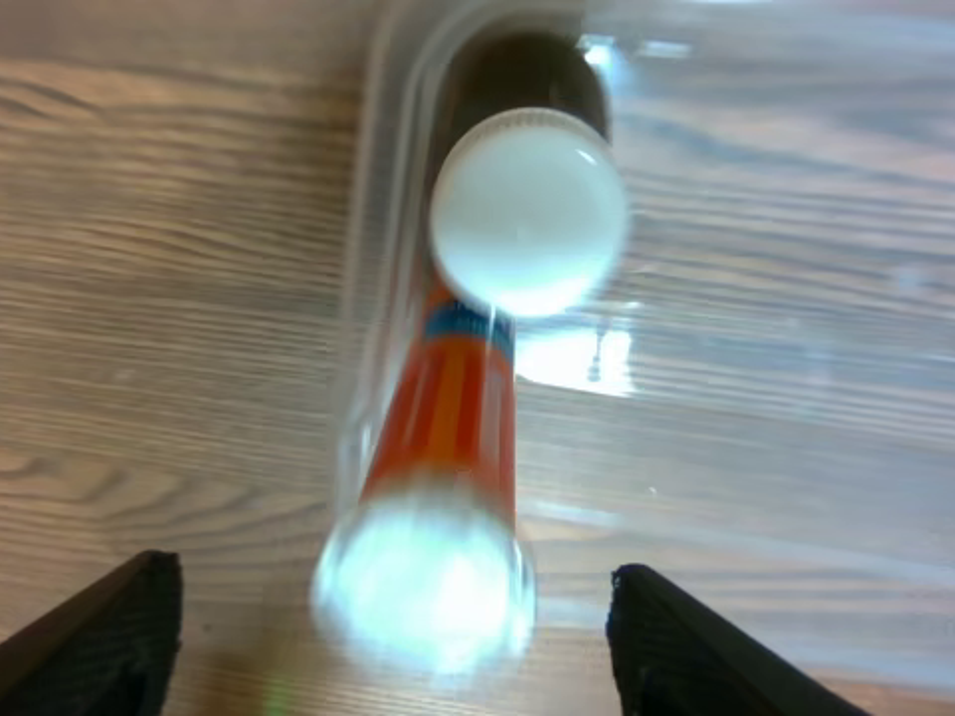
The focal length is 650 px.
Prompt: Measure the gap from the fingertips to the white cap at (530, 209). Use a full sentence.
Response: The gap from the gripper tips to the white cap at (530, 209) is around 6 centimetres.

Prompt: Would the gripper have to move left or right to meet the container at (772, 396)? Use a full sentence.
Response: To center on the container at (772, 396), the arm must translate right.

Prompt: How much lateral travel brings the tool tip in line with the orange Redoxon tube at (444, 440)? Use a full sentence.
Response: The side offset from the fingertips to the orange Redoxon tube at (444, 440) works out to 1 centimetre to the right.

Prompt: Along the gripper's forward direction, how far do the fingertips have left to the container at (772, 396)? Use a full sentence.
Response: Looking down the gripper's axis, the fingertips are behind the container at (772, 396) by 13 centimetres.

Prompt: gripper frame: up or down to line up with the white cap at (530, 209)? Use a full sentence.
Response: In gripper coordinates, the vertical direction toward the white cap at (530, 209) is up.

